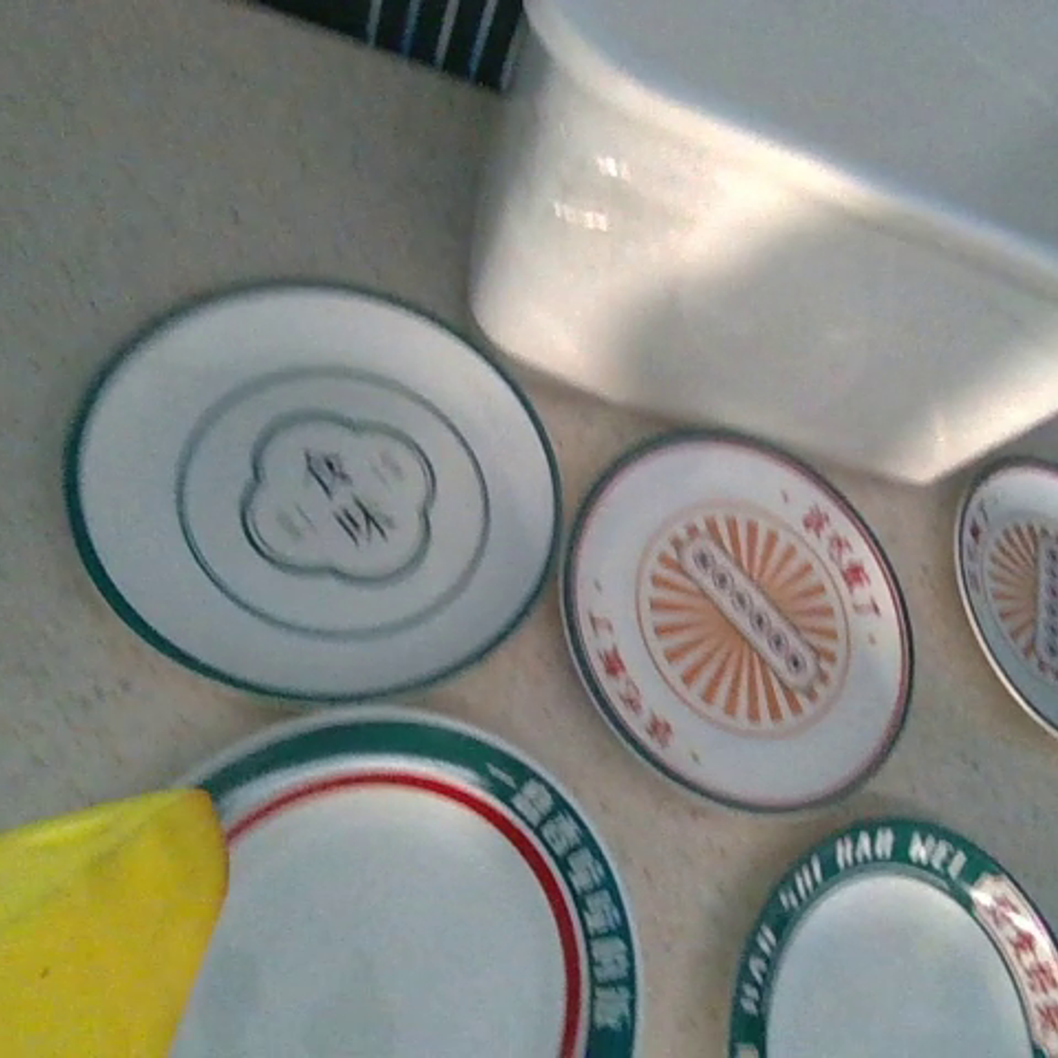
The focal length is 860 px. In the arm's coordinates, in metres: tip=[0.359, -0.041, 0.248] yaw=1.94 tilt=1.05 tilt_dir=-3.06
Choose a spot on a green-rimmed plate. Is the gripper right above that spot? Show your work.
Green-rimmed plate: pixel (895, 942)
Spot straight below the gripper: (338, 945)
Gap right in the picture ~ 0.224 m
Gap up in the picture ~ 0.008 m
Picture right, in the arm's axes = (cos(yaw), sin(yaw)) = (cos(1.94), sin(1.94)) = (-0.361, 0.933)
Picture up, in the arm's axes = (-sin(yaw), cos(yaw)) = (-0.933, -0.361)
Move = gap right * picture right + gap up * picture up = 0.224 * (-0.361, 0.933) + 0.008 * (-0.933, -0.361) = (-0.088, 0.206) m
New position = tip + move = (0.359, -0.041) + (-0.088, 0.206) = (0.271, 0.165) m
Length of the move = sqrt((-0.088)**2 + 0.206**2) = 0.224 m
Lined up (within 0.02 m)? 0.224 >= 0.02, so no
